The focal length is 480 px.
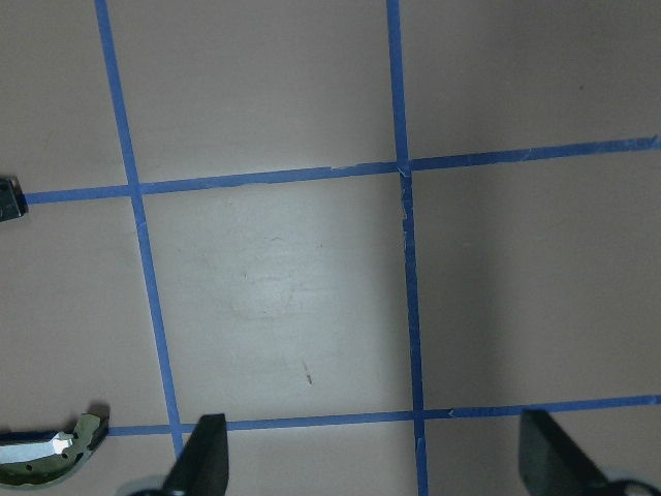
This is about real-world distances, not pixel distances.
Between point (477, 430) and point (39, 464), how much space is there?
430mm

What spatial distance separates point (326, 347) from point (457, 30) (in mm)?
300

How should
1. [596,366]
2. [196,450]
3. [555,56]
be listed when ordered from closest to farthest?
1. [196,450]
2. [555,56]
3. [596,366]

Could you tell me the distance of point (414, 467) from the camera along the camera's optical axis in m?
0.479

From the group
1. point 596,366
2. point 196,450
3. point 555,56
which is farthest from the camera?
point 596,366

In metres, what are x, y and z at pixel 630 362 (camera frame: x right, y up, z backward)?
(0.278, -0.105, -0.446)

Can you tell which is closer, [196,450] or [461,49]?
[196,450]

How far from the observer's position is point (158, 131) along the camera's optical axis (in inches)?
16.49

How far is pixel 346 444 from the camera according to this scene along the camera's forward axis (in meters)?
0.477

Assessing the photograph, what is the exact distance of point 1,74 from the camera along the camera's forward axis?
41.4 centimetres

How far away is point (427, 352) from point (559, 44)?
28.9 cm

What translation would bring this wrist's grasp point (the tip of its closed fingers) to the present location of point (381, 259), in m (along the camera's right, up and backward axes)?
(0.032, 0.048, -0.275)

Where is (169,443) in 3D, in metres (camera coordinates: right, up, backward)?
(-0.165, -0.196, -0.485)

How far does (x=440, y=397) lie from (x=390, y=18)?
344mm

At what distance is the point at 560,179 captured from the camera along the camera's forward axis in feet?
1.356

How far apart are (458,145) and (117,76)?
0.978 feet

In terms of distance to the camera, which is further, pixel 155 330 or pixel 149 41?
pixel 155 330

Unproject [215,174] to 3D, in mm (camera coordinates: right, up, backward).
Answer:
(-105, 67, -425)

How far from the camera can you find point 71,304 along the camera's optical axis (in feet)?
1.498

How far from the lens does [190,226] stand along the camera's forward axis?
436 mm

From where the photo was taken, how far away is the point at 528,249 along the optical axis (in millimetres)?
428

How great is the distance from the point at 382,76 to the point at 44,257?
13.76 inches

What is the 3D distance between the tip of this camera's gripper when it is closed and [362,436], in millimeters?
339

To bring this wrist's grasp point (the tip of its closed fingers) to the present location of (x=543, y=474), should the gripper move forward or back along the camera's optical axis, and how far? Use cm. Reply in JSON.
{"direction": "back", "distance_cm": 3.2}

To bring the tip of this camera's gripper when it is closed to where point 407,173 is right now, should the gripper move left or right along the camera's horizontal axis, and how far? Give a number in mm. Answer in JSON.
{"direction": "right", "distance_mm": 52}

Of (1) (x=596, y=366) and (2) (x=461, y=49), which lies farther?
(1) (x=596, y=366)

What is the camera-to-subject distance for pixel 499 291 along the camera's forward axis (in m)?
0.437
